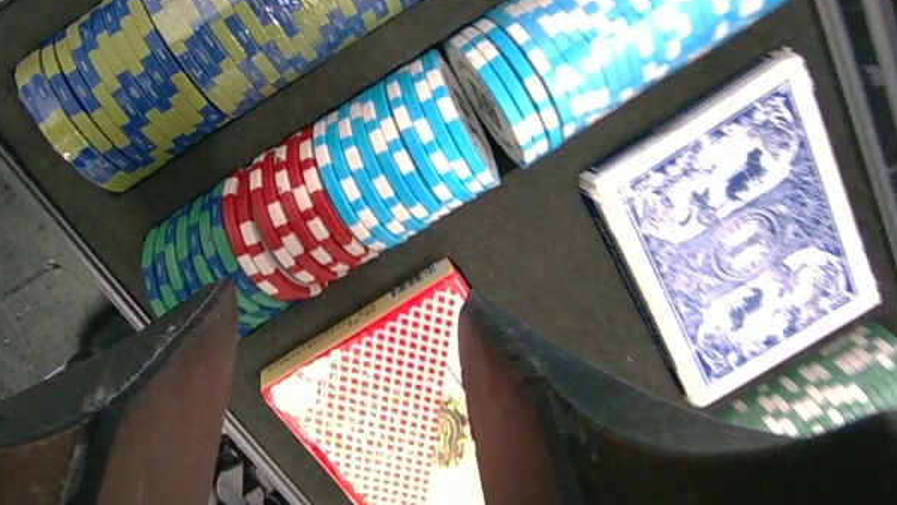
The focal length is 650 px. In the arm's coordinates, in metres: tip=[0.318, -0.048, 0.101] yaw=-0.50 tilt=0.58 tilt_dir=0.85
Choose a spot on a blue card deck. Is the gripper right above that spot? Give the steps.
Blue card deck: at (719, 198)
Going straight down, the gripper lands at: (332, 270)
Error right in the picture ≈ 0.110 m
Error up in the picture ≈ 0.014 m
Picture right, in the arm's axes = (cos(yaw), sin(yaw)) = (cos(-0.50), sin(-0.50)) = (0.878, -0.479)
Picture up, in the arm's axes = (-sin(yaw), cos(yaw)) = (0.479, 0.878)
Move = error right × picture right + error up × picture up = 0.110 × (0.878, -0.479) + 0.014 × (0.479, 0.878) = (0.103, -0.040) m
Target = tip + move = (0.318, -0.048) + (0.103, -0.040) = (0.421, -0.088) m
Distance to move = √(0.103² + (-0.040)²) = 0.110 m
Lined up (within 0.02 m)? 0.110 ≥ 0.02, so no
